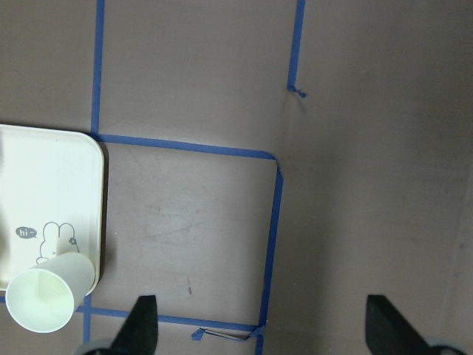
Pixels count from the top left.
In the image, the sideways direction toward the tray @ (x=52, y=169) for the gripper is left.
best vertical move in the frame to get closer to the tray @ (x=52, y=169): up
Looking at the image, the tray @ (x=52, y=169) is positioned relative to the white cup in this vertical direction: up.
Best lateral move for the gripper to line up with the white cup: left.
